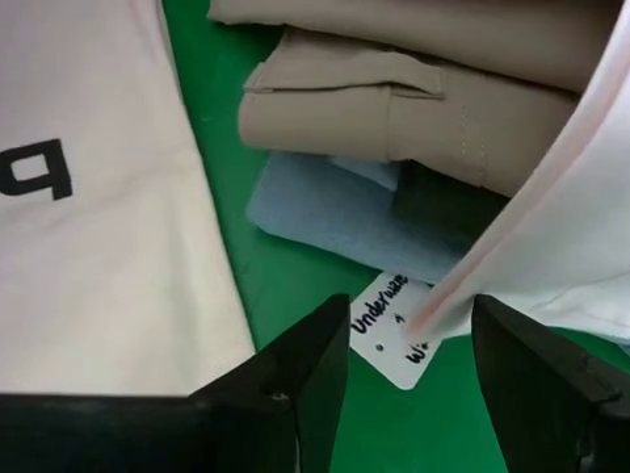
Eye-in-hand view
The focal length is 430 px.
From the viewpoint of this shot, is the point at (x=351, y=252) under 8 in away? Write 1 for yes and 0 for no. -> 1
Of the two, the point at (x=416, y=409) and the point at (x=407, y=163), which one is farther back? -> the point at (x=416, y=409)
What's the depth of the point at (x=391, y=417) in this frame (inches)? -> around 6.3 in
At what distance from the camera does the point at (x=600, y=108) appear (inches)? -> around 2.7 in
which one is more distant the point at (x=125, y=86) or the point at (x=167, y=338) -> the point at (x=125, y=86)
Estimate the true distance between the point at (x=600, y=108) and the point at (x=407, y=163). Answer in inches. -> around 2.9 in
